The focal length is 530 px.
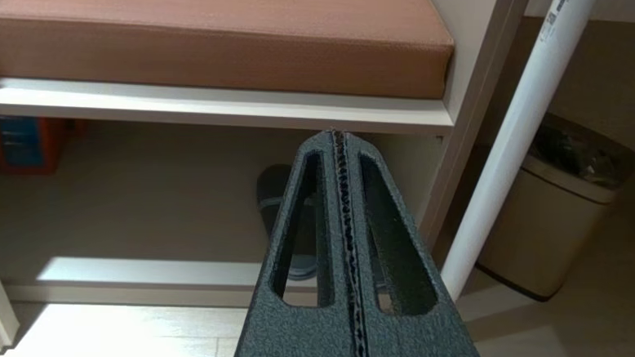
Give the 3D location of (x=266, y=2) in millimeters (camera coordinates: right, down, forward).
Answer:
(-68, -232, 691)

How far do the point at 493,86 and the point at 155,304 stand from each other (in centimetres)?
64.7

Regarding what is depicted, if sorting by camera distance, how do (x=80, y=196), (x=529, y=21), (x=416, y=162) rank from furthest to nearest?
(x=80, y=196), (x=416, y=162), (x=529, y=21)

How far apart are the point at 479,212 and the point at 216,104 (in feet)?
1.188

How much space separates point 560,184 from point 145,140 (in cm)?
80.1

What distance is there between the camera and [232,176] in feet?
3.499

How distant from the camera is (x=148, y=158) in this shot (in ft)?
3.528

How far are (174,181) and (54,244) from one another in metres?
0.252

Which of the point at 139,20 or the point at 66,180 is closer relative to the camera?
the point at 139,20

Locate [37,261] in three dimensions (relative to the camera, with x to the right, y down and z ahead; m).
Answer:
(-0.481, 0.141, 0.870)

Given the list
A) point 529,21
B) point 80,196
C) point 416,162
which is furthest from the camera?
point 80,196

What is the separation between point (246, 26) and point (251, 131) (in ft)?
1.799

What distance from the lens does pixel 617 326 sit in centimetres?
99.2

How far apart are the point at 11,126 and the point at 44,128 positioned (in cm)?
5.6

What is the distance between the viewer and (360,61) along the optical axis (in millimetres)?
675

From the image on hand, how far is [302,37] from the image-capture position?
0.650 meters

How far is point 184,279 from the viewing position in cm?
88.4

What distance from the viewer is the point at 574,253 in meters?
0.916

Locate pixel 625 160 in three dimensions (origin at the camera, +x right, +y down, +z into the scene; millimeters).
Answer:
(493, -29, 869)

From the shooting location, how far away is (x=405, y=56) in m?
0.677

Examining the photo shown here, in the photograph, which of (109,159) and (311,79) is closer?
(311,79)

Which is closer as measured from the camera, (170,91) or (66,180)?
(170,91)

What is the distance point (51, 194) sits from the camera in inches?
38.40
